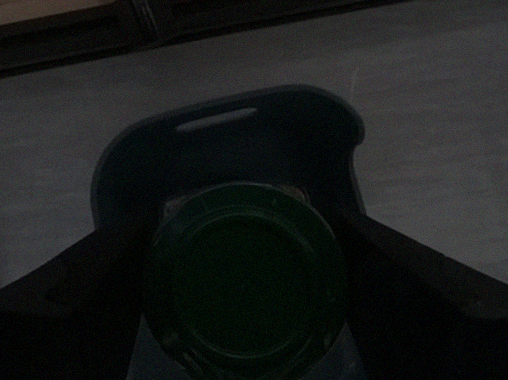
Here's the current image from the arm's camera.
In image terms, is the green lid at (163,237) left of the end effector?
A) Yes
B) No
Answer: A
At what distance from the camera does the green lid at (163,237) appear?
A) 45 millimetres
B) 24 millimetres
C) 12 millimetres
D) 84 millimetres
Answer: D
